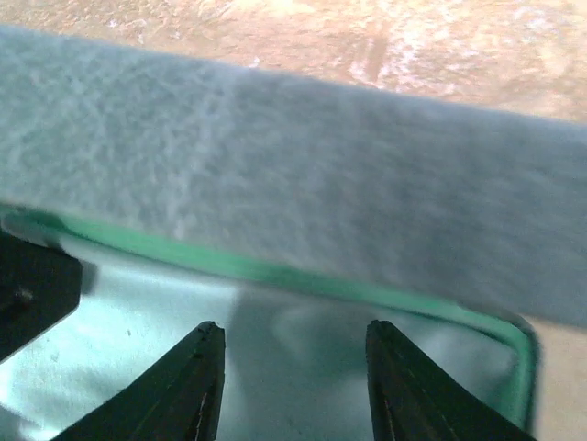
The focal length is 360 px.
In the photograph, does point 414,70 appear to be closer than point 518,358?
No

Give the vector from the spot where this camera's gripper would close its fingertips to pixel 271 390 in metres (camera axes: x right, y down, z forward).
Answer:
(-0.007, 0.016, 0.006)

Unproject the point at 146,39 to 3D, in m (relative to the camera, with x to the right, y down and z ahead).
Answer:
(-0.053, -0.064, 0.128)

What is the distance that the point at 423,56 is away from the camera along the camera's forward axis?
4.67 inches

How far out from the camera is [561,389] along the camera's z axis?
0.322 feet

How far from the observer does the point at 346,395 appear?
99 millimetres

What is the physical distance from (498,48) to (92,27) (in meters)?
0.14

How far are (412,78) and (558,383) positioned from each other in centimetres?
10.0

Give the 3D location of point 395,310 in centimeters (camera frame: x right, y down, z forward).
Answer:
(2.9, 2.6, 10.2)

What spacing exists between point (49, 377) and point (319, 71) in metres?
0.13

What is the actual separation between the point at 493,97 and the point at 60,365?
0.16 m

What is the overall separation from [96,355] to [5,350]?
0.086 ft

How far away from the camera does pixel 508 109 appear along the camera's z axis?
0.372ft

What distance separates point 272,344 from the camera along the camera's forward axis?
103 mm

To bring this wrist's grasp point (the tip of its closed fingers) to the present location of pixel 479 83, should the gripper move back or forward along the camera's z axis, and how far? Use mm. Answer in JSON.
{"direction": "forward", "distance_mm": 20}

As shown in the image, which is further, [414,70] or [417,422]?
[414,70]

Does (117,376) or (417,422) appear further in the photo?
(117,376)

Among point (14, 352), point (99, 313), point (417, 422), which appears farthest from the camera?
point (99, 313)

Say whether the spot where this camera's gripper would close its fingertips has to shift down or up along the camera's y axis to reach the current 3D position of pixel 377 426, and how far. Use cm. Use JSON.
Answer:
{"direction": "down", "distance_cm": 1.9}

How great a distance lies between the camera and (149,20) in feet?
0.42

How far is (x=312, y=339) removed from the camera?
0.10 m

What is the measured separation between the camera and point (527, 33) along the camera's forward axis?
0.12 m

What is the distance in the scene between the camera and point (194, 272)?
4.27 inches

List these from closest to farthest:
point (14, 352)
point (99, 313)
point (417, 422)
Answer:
point (417, 422) < point (14, 352) < point (99, 313)

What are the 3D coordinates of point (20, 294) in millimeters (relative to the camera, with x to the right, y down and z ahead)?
(-67, 19, 87)

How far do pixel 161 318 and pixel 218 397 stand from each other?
29mm

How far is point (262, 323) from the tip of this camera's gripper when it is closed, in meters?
0.01
